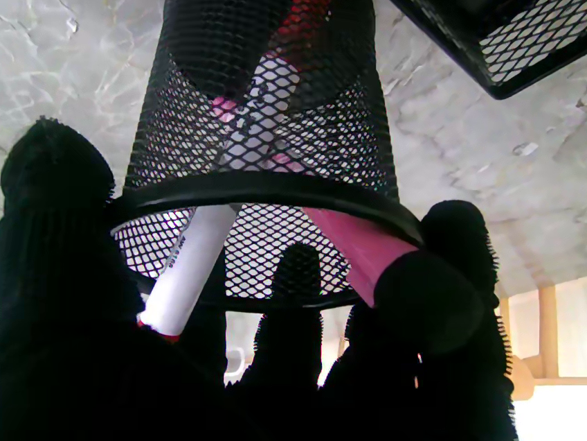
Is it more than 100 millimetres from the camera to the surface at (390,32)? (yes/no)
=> yes
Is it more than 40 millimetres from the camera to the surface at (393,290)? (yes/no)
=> yes
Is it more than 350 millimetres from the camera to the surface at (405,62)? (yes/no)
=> no
